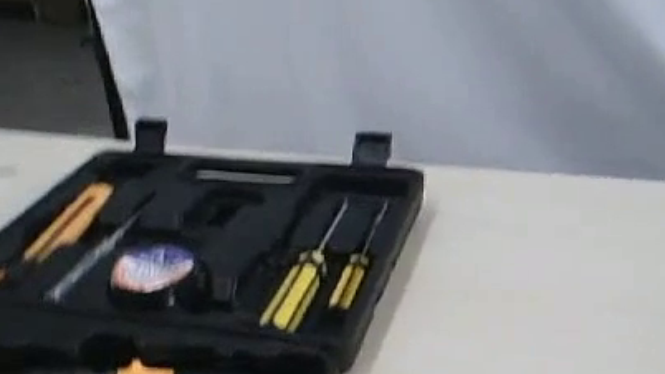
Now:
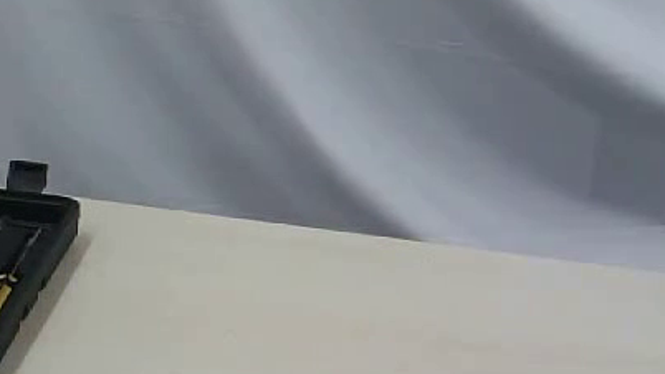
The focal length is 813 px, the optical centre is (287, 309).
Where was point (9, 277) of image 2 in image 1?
[360, 258]
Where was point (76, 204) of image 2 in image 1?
[421, 175]
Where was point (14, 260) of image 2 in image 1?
[364, 240]
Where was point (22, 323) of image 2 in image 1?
[376, 308]
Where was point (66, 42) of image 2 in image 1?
out of view
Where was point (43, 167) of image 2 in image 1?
[387, 137]
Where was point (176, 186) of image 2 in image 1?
[509, 136]
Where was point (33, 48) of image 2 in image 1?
[364, 5]
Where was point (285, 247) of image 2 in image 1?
[662, 211]
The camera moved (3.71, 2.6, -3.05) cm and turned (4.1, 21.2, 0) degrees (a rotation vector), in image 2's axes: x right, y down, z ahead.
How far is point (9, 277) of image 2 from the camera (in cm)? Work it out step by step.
Same point in image 1: (360, 258)
Lens distortion: small
With the camera's turn undone = (360, 258) rotated by (-4.1, -21.2, 0) degrees = (53, 316)
Disparity in x = 53 - 9 = 44 px
Pixels from centre = 53 - 287 = -234 px
Depth = (focal length * move right - pixels from centre * move ahead) / disparity = (813 * 3.71 - (-234) * (-3.05)) / 44 = (3016.23 - 713.7) / 44 = 2302.53 / 44 = 52.3 cm
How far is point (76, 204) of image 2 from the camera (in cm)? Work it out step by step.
Same point in image 1: (421, 175)
Lens distortion: small
With the camera's turn undone = (421, 175) rotated by (-4.1, -21.2, 0) degrees = (117, 234)
Disparity in x = 117 - 76 = 41 px
Pixels from centre = 117 - 287 = -170 px
Depth = (focal length * move right - pixels from centre * move ahead) / disparity = (813 * 3.71 - (-170) * (-3.05)) / 41 = (3016.23 - 518.5) / 41 = 2497.73 / 41 = 60.9 cm
